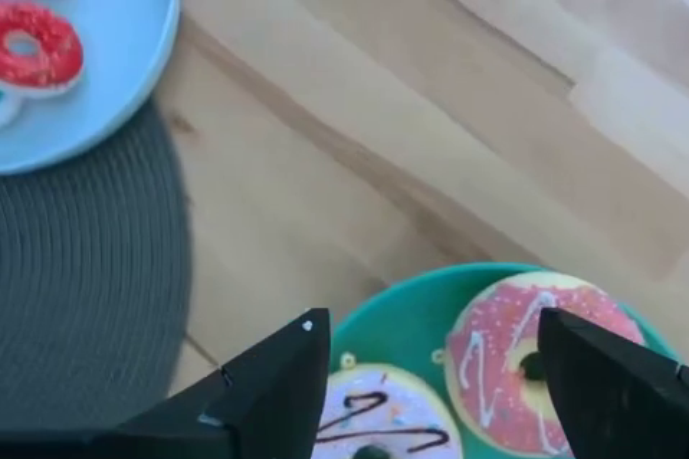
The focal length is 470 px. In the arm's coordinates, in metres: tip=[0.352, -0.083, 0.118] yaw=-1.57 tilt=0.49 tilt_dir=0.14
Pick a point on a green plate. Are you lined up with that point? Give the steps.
Green plate: at (417, 356)
Where the gripper would land: (442, 322)
Error right in the image ≈ -0.012 m
Error up in the image ≈ -0.015 m
Image right, in the arm's axes = (cos(yaw), sin(yaw)) = (cos(-1.57), sin(-1.57)) = (0.001, -1.000)
Image up, in the arm's axes = (-sin(yaw), cos(yaw)) = (1.000, 0.001)
Move = error right × image right + error up × image up = -0.012 × (0.001, -1.000) + (-0.015) × (1.000, 0.001) = (-0.015, 0.012) m
Goal = tip + move = (0.352, -0.083) + (-0.015, 0.012) = (0.337, -0.071) m
Distance to move = √((-0.015)² + 0.012²) = 0.019 m
Lined up (within 0.02 m)? 0.019 < 0.02, so yes
